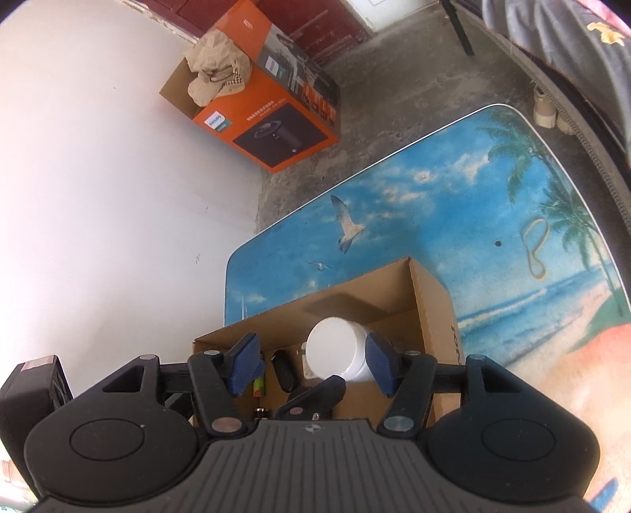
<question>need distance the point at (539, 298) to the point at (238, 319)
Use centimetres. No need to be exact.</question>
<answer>~45 centimetres.</answer>
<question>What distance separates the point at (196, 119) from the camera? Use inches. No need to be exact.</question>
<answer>~42 inches.</answer>
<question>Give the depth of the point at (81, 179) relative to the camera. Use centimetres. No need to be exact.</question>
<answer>~73 centimetres.</answer>
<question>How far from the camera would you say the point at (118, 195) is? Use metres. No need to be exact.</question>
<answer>~0.84 metres.</answer>
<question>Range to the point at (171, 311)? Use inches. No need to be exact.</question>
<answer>~36 inches.</answer>
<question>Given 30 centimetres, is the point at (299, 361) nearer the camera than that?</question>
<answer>No.</answer>
